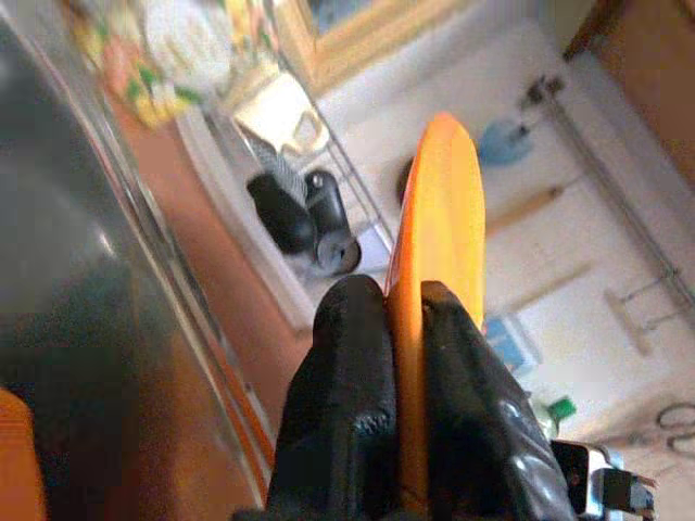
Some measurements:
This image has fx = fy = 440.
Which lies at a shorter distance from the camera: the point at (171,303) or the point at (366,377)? the point at (366,377)
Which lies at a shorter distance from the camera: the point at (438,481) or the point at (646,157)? the point at (438,481)
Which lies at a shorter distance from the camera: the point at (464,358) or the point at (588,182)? the point at (464,358)
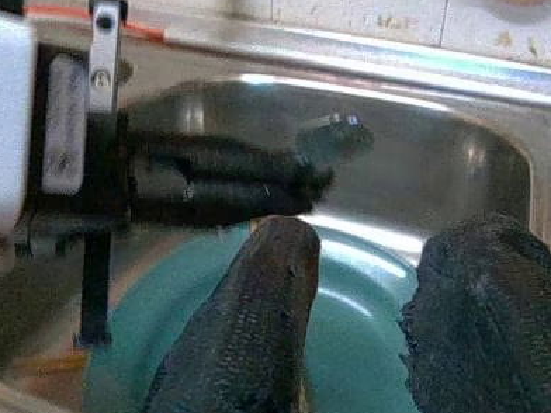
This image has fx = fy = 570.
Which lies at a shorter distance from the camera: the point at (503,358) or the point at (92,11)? the point at (503,358)
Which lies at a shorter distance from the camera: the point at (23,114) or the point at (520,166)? the point at (23,114)
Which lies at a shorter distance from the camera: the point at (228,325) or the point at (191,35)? the point at (228,325)
